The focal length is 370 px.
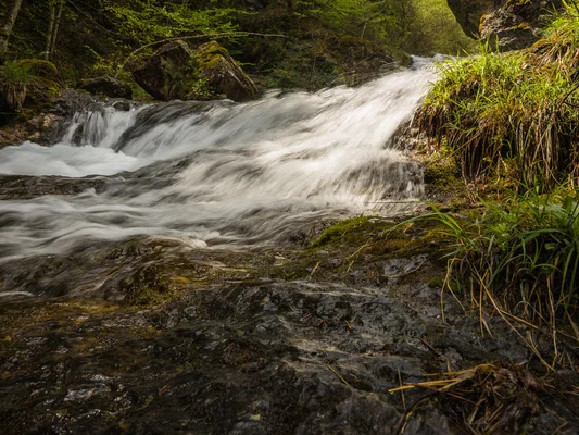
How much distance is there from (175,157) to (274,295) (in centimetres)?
530

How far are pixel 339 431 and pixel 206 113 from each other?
8151mm

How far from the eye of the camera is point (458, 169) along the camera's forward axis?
10.8 feet

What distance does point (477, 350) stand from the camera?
50.9 inches

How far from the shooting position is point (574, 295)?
1474 mm

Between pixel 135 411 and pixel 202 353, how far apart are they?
0.99ft

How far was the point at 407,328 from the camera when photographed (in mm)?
1414

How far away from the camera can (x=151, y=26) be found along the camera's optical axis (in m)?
10.4

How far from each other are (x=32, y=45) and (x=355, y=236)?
1316cm

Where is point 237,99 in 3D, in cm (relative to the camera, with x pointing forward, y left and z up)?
(1101, 157, 354)

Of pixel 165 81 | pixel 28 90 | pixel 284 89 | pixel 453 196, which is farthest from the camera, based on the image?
pixel 284 89

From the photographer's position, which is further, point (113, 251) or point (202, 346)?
point (113, 251)

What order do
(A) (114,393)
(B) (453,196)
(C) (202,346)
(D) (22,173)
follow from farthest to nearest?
(D) (22,173) > (B) (453,196) > (C) (202,346) > (A) (114,393)

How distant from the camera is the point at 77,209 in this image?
151 inches

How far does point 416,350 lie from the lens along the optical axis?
1274mm

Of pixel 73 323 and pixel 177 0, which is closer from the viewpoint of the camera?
pixel 73 323

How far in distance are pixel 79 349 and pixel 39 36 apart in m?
14.0

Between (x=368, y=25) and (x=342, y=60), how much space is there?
19.5ft

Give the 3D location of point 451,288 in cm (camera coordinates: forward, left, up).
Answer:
(162, -70, -31)

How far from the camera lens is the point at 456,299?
1.57 meters

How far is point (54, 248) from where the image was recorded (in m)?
2.75

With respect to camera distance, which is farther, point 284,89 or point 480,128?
point 284,89

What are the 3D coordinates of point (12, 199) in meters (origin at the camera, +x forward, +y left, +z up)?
(3.96, 3.06, 0.20)
